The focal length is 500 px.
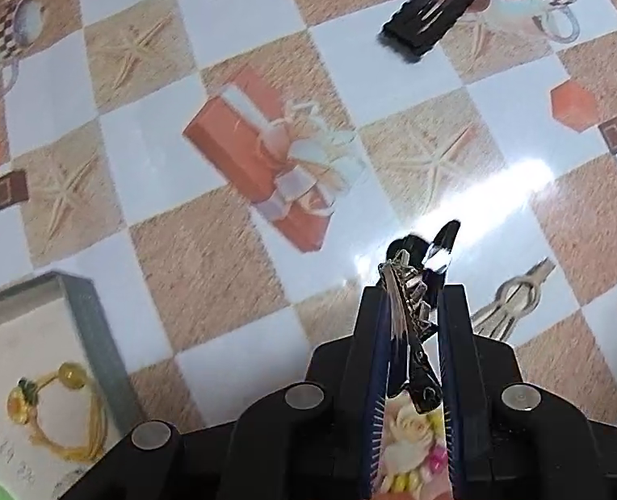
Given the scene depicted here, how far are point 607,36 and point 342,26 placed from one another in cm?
16.6

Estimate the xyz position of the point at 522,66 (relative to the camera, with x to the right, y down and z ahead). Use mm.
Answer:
(118, -102, 246)

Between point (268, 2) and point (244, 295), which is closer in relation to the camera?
point (244, 295)

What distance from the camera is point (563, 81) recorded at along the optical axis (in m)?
0.243

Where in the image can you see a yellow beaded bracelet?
(59,409)

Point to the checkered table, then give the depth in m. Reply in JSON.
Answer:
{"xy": [329, 74], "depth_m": 0.251}

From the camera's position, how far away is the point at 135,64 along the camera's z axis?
25.9 centimetres

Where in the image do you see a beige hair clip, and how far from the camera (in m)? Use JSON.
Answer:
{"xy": [511, 296], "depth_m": 0.229}

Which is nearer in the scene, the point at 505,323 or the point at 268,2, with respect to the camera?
the point at 505,323

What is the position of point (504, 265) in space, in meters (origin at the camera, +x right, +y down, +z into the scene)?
(0.095, 0.009, 0.231)

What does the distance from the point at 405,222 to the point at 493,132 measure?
6.8 centimetres

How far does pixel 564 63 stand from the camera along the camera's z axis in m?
0.245

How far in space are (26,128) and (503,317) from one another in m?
0.283

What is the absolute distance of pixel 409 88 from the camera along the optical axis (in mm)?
248

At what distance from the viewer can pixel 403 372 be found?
0.446ft

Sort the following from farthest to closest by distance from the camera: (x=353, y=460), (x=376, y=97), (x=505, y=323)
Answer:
1. (x=376, y=97)
2. (x=505, y=323)
3. (x=353, y=460)

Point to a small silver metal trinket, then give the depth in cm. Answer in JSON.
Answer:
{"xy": [410, 332], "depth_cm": 13.7}

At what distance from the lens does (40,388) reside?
0.750 ft

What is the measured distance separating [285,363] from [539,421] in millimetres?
168

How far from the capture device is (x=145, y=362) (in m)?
0.235

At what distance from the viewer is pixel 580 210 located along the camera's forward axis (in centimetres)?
23.2
